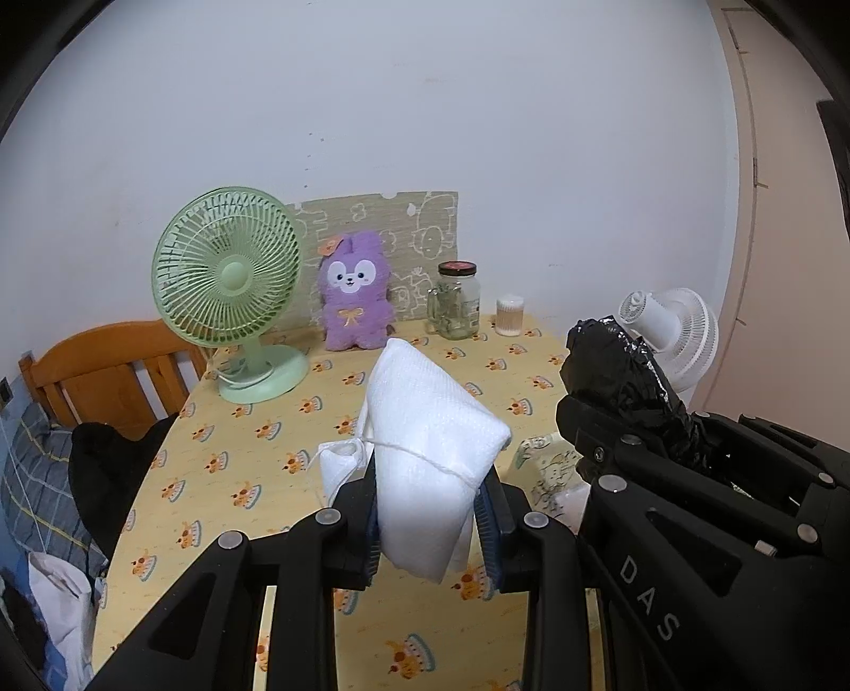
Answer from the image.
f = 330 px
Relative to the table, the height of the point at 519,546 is 20.6cm.
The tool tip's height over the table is 18.2cm.
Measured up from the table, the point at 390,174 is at 31.9cm.
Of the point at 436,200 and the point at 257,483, the point at 257,483 is lower.
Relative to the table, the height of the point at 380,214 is 23.7cm.
